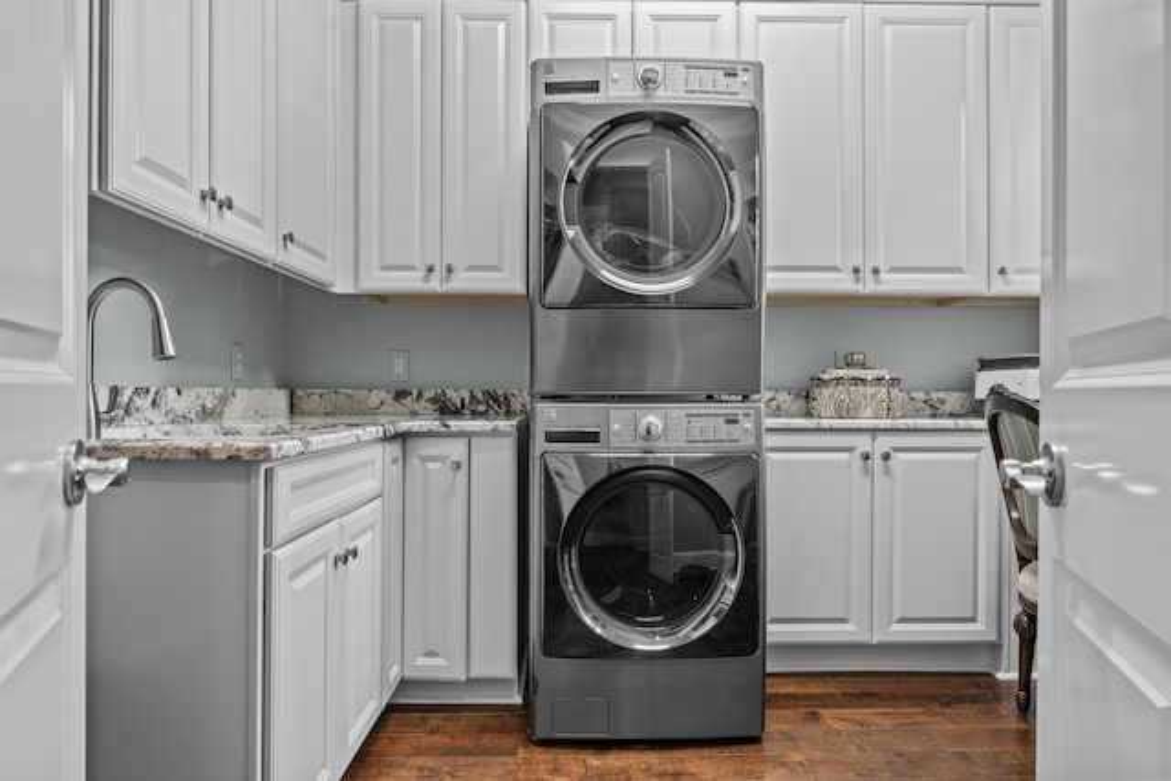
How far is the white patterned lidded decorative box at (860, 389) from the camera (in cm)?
289.5
